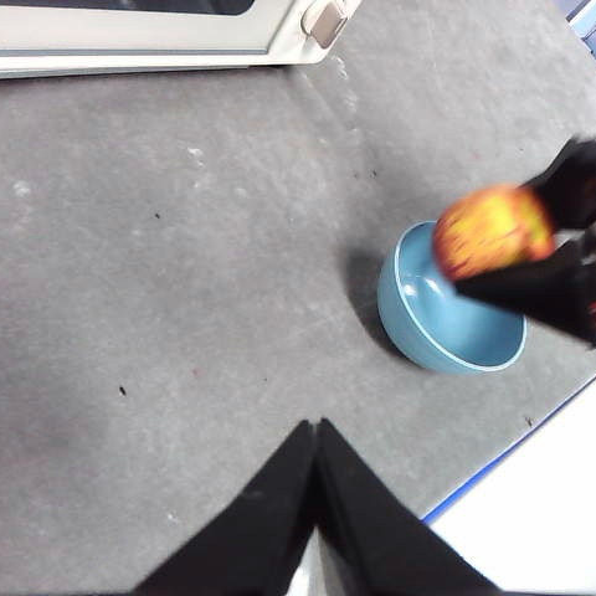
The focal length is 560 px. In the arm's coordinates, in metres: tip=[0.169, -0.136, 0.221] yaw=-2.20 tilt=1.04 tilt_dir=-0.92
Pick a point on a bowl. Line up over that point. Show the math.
Bowl: pixel (452, 316)
Where the gripper would land: (130, 580)
Error right in the picture ≈ 0.218 m
Error up in the picture ≈ 0.208 m
Picture right, in the arm's axes = (cos(yaw), sin(yaw)) = (cos(-2.20), sin(-2.20)) = (-0.589, -0.808)
Picture up, in the arm's axes = (-sin(yaw), cos(yaw)) = (0.808, -0.589)
Move = error right * picture right + error up * picture up = 0.218 * (-0.589, -0.808) + 0.208 * (0.808, -0.589) = (0.040, -0.299) m
Target = tip + move = (0.169, -0.136) + (0.040, -0.299) = (0.209, -0.435) m
Distance to move = sqrt(0.040^2 + (-0.299)^2) = 0.302 m
Already lined up (within 0.02 m)? 0.302 >= 0.02, so no
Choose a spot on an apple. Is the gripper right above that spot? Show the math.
Apple: pixel (491, 234)
Where the gripper would land: (130, 580)
Error right in the picture ≈ 0.146 m
Error up in the picture ≈ 0.172 m
Picture right, in the arm's axes = (cos(yaw), sin(yaw)) = (cos(-2.20), sin(-2.20)) = (-0.589, -0.808)
Picture up, in the arm's axes = (-sin(yaw), cos(yaw)) = (0.808, -0.589)
Move = error right * picture right + error up * picture up = 0.146 * (-0.589, -0.808) + 0.172 * (0.808, -0.589) = (0.053, -0.219) m
Target = tip + move = (0.169, -0.136) + (0.053, -0.219) = (0.222, -0.355) m
Distance to move = sqrt(0.053^2 + (-0.219)^2) = 0.225 m
Lined up (within 0.02 m)? 0.225 >= 0.02, so no
